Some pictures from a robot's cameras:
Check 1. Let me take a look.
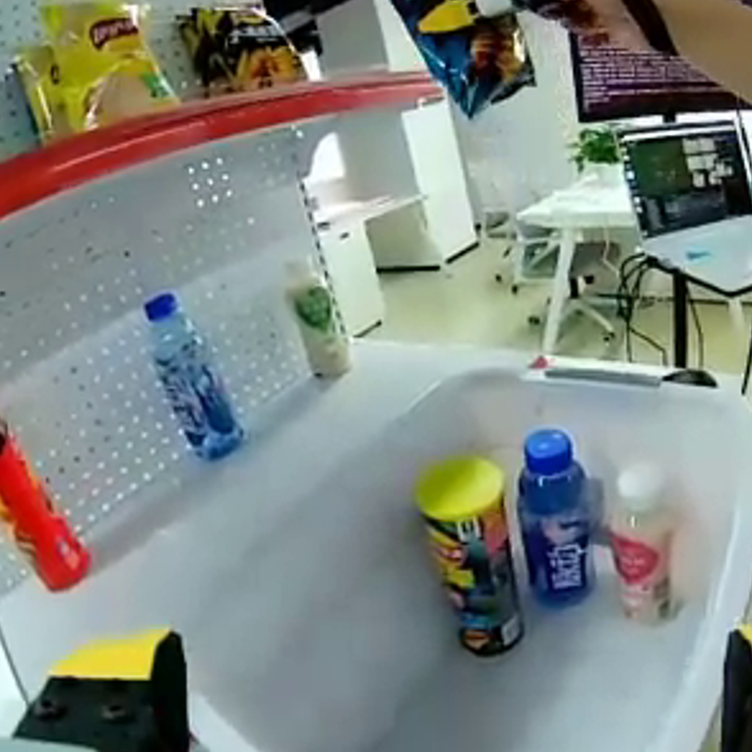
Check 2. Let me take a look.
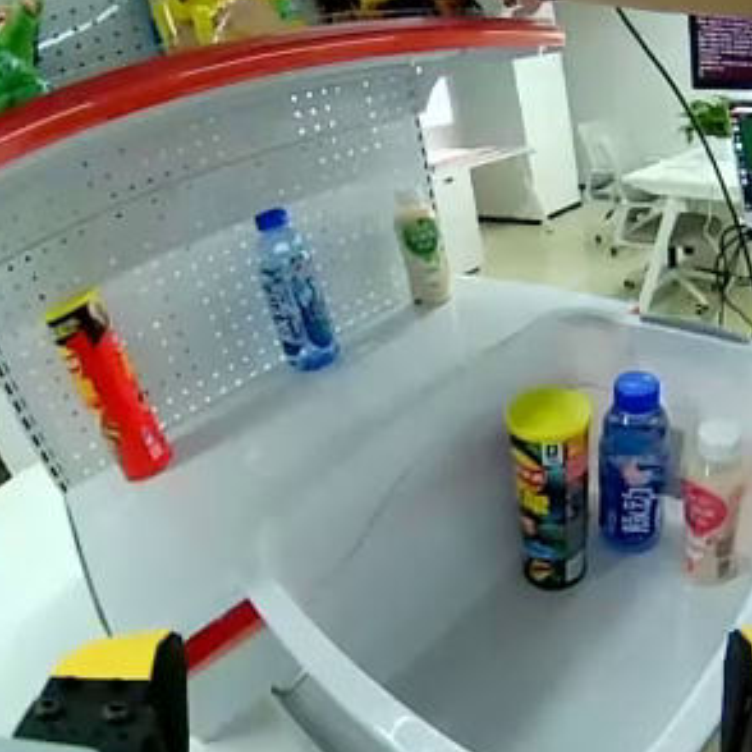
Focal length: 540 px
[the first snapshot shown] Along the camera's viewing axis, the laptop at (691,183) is 98 centimeters out.
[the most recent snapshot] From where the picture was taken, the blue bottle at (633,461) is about 46 centimeters away.
